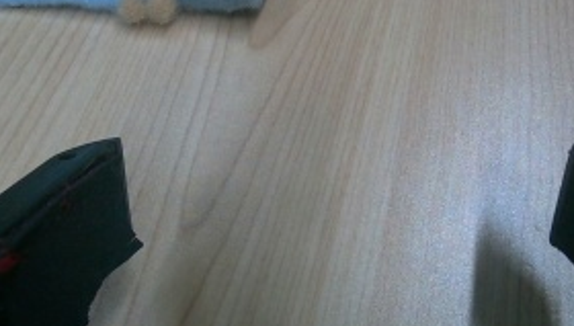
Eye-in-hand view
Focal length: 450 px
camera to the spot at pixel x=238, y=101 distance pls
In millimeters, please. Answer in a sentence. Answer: The spot at pixel x=238, y=101 is at a depth of 128 millimeters.
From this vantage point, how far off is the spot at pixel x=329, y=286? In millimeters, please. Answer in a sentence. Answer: Relative to the camera, the spot at pixel x=329, y=286 sits at a depth of 105 millimeters.
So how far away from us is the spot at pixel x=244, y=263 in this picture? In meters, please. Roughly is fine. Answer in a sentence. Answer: The camera sees the spot at pixel x=244, y=263 at a depth of 0.11 meters.
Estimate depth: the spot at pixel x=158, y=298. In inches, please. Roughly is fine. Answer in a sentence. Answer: Looking through the camera, the spot at pixel x=158, y=298 is about 4 inches away.
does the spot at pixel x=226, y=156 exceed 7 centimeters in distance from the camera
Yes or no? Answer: yes
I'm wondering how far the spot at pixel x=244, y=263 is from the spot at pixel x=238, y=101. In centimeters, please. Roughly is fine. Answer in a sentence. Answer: The actual distance between the spot at pixel x=238, y=101 and the spot at pixel x=244, y=263 is close to 5 centimeters.
